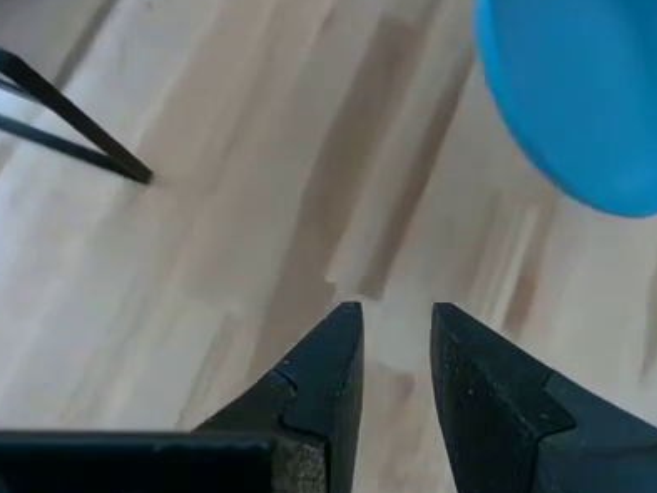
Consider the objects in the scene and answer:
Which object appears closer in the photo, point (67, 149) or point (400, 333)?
point (400, 333)

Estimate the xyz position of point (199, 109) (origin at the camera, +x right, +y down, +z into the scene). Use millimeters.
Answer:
(-104, -112, 443)

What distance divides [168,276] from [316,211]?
122 millimetres

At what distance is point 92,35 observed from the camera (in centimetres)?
30.2

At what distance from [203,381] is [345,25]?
1.017 ft

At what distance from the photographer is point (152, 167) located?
17.00 inches

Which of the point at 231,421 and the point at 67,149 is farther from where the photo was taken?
the point at 67,149

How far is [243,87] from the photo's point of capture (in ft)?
1.46

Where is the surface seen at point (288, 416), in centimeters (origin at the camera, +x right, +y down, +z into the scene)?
(-0.4, 1.9, 6.2)

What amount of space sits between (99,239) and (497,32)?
1.042 ft

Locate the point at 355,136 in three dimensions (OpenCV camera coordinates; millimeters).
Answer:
(22, -89, 433)

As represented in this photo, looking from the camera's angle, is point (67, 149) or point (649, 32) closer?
point (649, 32)

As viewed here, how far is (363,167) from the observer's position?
426mm

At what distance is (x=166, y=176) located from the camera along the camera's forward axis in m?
0.43

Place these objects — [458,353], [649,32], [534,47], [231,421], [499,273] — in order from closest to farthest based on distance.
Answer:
[231,421] < [458,353] < [534,47] < [649,32] < [499,273]

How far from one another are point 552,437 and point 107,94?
46.3 cm

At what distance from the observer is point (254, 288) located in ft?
1.33

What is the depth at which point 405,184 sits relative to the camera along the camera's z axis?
42.2cm

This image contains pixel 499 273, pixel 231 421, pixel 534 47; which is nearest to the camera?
pixel 231 421

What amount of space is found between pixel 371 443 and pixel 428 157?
219mm

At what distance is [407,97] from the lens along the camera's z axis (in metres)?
0.44

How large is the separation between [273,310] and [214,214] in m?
0.09

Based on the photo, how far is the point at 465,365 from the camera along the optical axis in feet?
0.27
